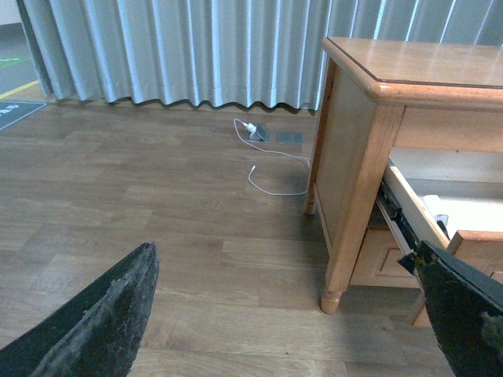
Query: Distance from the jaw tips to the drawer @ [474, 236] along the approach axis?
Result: 15.5 cm.
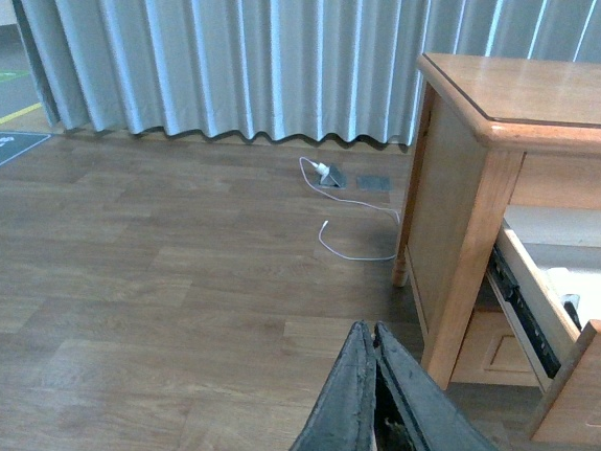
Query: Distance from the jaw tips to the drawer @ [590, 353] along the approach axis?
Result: 15.4 cm.
